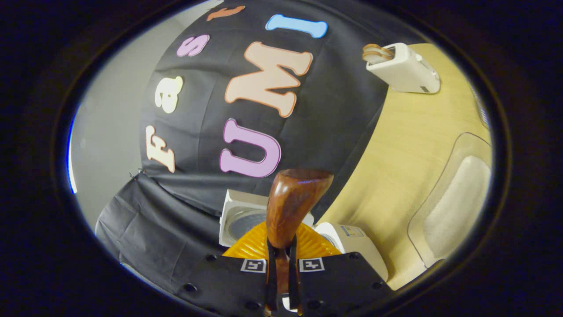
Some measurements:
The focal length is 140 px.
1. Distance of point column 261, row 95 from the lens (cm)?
About 50.8 cm.
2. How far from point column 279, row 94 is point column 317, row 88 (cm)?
About 15.9 cm.
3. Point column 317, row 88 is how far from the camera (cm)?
About 49.9 cm.
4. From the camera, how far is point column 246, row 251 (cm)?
About 8.3 cm.
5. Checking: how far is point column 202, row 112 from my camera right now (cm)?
About 53.9 cm.
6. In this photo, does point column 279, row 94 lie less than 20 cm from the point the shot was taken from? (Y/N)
N.
